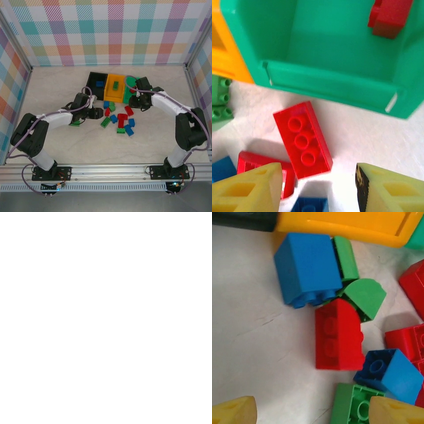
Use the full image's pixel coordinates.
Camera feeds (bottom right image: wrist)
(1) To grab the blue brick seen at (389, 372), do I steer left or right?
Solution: right
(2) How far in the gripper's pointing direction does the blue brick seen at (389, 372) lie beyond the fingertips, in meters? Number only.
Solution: 0.048
